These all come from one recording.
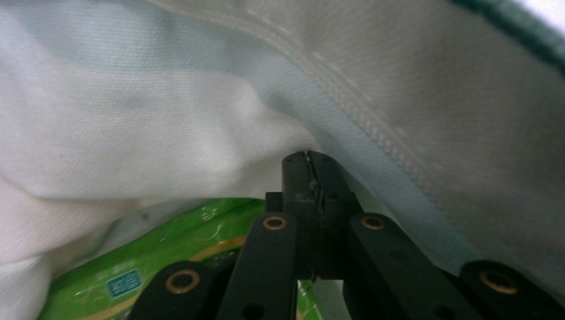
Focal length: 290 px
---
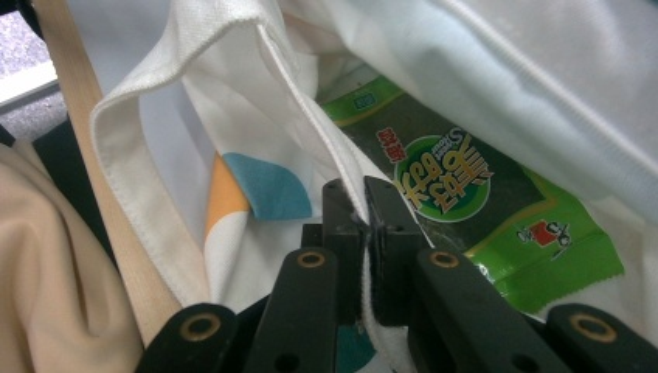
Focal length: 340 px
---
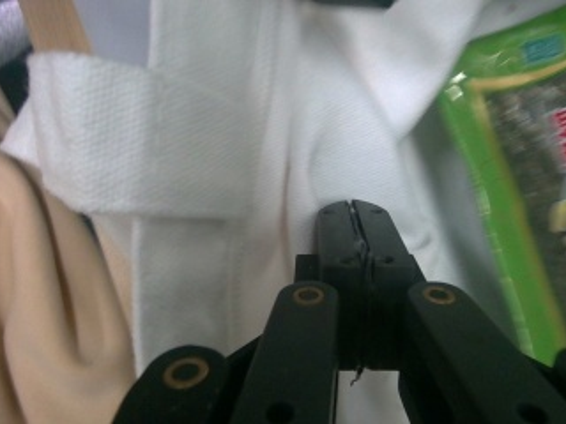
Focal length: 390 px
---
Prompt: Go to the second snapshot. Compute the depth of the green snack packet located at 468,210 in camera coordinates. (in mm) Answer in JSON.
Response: {"estimate_mm": 172}

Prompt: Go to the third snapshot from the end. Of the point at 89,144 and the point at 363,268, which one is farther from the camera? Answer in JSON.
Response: {"estimate": "point at 89,144"}

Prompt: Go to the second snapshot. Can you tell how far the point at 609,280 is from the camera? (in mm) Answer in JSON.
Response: {"estimate_mm": 157}

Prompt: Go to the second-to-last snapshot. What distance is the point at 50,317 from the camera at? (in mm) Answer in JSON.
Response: {"estimate_mm": 228}

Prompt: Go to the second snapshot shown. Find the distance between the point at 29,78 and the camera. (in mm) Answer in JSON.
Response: {"estimate_mm": 1037}

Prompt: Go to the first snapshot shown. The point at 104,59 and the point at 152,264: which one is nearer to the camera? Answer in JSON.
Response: {"estimate": "point at 104,59"}

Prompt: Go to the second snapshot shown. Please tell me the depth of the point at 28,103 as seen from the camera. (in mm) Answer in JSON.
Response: {"estimate_mm": 1009}

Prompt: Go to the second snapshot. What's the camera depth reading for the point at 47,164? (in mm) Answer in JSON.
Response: {"estimate_mm": 311}

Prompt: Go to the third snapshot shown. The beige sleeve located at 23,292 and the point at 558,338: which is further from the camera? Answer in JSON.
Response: {"estimate": "beige sleeve located at 23,292"}

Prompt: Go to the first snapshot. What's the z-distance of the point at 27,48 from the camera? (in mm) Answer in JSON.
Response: {"estimate_mm": 74}

